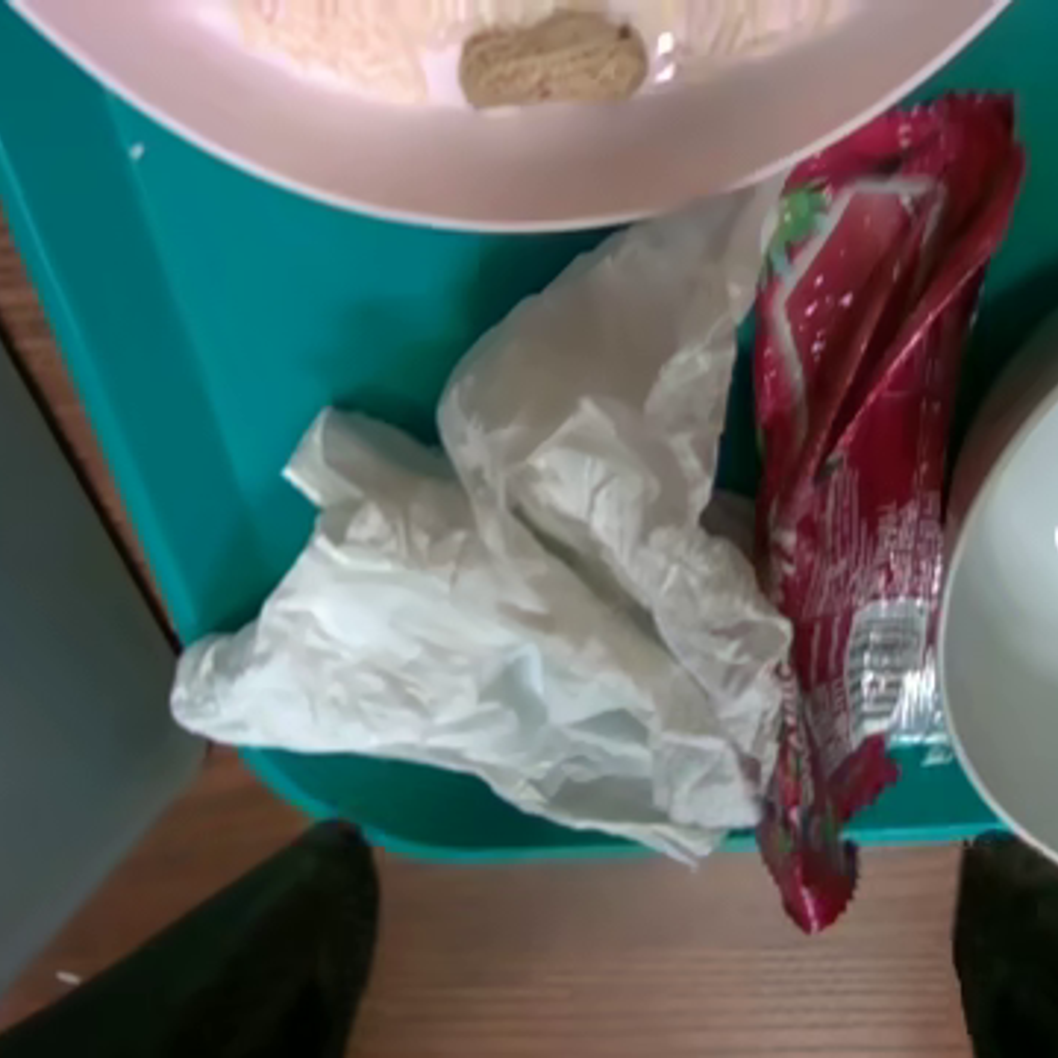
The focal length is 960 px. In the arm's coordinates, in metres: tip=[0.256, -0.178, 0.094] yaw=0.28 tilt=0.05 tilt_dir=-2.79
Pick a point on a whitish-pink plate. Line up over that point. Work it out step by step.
Whitish-pink plate: at (465, 171)
Spot straight below the gripper: (686, 576)
Gap right in the image ~ -0.037 m
Gap up in the image ~ 0.056 m
Image right, in the arm's axes = (cos(yaw), sin(yaw)) = (cos(0.28), sin(0.28)) = (0.961, 0.276)
Image up, in the arm's axes = (-sin(yaw), cos(yaw)) = (-0.276, 0.961)
Move = gap right * image right + gap up * image up = -0.037 * (0.961, 0.276) + 0.056 * (-0.276, 0.961) = (-0.051, 0.044) m
New position = tip + move = (0.256, -0.178) + (-0.051, 0.044) = (0.205, -0.134) m
Length of the move = sqrt((-0.051)**2 + 0.044**2) = 0.067 m
Already lined up (within 0.02 m)? 0.067 >= 0.02, so no
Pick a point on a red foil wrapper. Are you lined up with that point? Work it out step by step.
Red foil wrapper: at (859, 501)
Spot straight below the gripper: (686, 576)
Gap right in the image ~ 0.029 m
Gap up in the image ~ 0.003 m
Image right, in the arm's axes = (cos(yaw), sin(yaw)) = (cos(0.28), sin(0.28)) = (0.961, 0.276)
Image up, in the arm's axes = (-sin(yaw), cos(yaw)) = (-0.276, 0.961)
Move = gap right * image right + gap up * image up = 0.029 * (0.961, 0.276) + 0.003 * (-0.276, 0.961) = (0.027, 0.011) m
New position = tip + move = (0.256, -0.178) + (0.027, 0.011) = (0.283, -0.167) m
Length of the move = sqrt(0.027**2 + 0.011**2) = 0.029 m
Lined up (within 0.02 m)? 0.029 >= 0.02, so no
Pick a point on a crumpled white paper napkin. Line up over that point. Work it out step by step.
Crumpled white paper napkin: at (524, 592)
Spot straight below the gripper: (686, 576)
Gap right in the image ~ -0.027 m
Gap up in the image ~ -0.007 m
Image right, in the arm's axes = (cos(yaw), sin(yaw)) = (cos(0.28), sin(0.28)) = (0.961, 0.276)
Image up, in the arm's axes = (-sin(yaw), cos(yaw)) = (-0.276, 0.961)
Move = gap right * image right + gap up * image up = -0.027 * (0.961, 0.276) + (-0.007) * (-0.276, 0.961) = (-0.024, -0.014) m
New position = tip + move = (0.256, -0.178) + (-0.024, -0.014) = (0.232, -0.192) m
Length of the move = sqrt((-0.024)**2 + (-0.014)**2) = 0.028 m
Already lined up (within 0.02 m)? 0.028 >= 0.02, so no
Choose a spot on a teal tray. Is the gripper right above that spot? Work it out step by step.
Teal tray: at (83, 327)
Spot straight below the gripper: (686, 576)
Gap right in the image ~ -0.107 m
Gap up in the image ~ 0.031 m
Image right, in the arm's axes = (cos(yaw), sin(yaw)) = (cos(0.28), sin(0.28)) = (0.961, 0.276)
Image up, in the arm's axes = (-sin(yaw), cos(yaw)) = (-0.276, 0.961)
Move = gap right * image right + gap up * image up = -0.107 * (0.961, 0.276) + 0.031 * (-0.276, 0.961) = (-0.111, 0.000) m
New position = tip + move = (0.256, -0.178) + (-0.111, 0.000) = (0.145, -0.178) m
Length of the move = sqrt((-0.111)**2 + 0.000**2) = 0.111 m
Lined up (within 0.02 m)? 0.111 >= 0.02, so no
